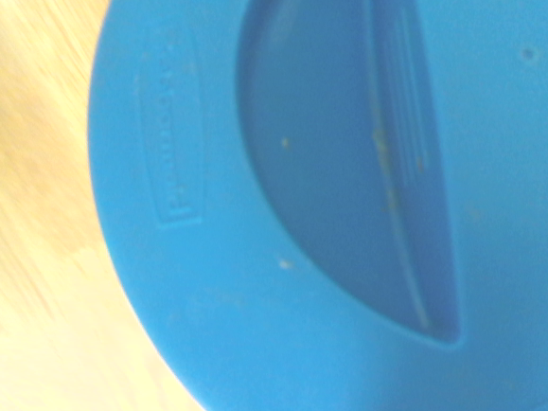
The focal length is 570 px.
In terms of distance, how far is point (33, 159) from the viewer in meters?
0.351

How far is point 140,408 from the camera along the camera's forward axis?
1.379ft

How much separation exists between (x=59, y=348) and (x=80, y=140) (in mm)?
149

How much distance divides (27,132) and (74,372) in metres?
0.172

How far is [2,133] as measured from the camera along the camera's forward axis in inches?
13.55

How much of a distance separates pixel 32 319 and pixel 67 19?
197mm

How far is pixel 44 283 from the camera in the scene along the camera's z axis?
38.1 centimetres

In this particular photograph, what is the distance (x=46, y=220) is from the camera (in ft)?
1.200

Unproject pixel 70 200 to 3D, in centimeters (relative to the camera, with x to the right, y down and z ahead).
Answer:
(-12.7, -0.3, 36.2)

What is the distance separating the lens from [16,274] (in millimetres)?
377

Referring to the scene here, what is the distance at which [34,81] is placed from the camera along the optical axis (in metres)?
0.335

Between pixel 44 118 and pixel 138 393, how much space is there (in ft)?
0.666

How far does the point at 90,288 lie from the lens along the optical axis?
15.14 inches

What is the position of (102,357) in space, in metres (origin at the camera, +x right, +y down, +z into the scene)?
(-0.119, 0.105, 0.404)
